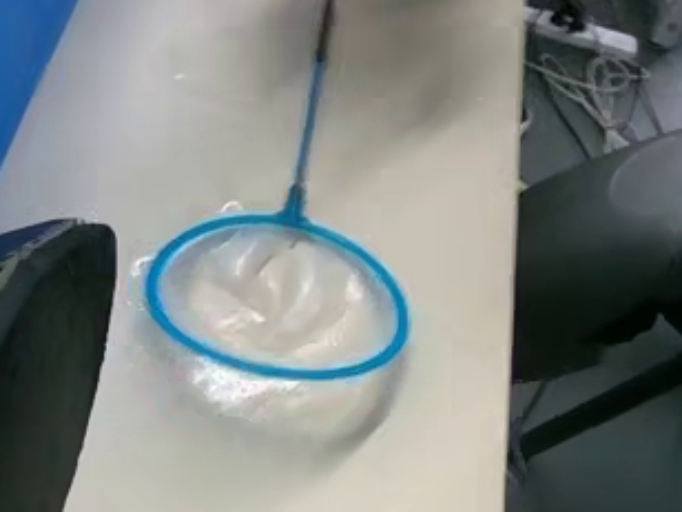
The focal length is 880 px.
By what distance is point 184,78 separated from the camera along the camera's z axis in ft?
1.04

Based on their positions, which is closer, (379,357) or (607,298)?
(379,357)

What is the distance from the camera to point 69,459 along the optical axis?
0.285 ft

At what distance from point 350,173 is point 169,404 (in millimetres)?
104

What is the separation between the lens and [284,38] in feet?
1.12

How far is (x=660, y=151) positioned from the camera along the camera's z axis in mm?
422

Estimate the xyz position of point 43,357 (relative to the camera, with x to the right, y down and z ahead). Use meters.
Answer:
(-0.026, 0.009, 0.077)

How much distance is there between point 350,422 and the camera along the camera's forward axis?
24.5cm

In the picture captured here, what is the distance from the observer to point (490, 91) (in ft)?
1.12

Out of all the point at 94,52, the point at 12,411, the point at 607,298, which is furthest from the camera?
the point at 607,298

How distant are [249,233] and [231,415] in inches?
2.41

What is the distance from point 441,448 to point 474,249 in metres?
0.07

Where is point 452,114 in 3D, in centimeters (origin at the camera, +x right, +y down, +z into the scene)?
(4.2, -5.4, 32.8)

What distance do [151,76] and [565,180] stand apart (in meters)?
0.24

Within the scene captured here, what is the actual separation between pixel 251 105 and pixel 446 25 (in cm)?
10.0

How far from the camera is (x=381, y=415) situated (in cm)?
24.7

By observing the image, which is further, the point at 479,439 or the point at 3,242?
the point at 479,439

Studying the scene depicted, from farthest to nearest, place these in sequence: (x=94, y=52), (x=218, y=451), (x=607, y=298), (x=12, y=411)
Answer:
1. (x=607, y=298)
2. (x=94, y=52)
3. (x=218, y=451)
4. (x=12, y=411)

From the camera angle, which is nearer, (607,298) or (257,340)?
(257,340)

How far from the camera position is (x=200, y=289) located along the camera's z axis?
260mm

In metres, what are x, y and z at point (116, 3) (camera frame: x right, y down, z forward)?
(-0.088, -0.098, 0.335)

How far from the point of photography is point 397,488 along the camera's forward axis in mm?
236

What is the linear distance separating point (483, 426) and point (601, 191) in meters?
0.22
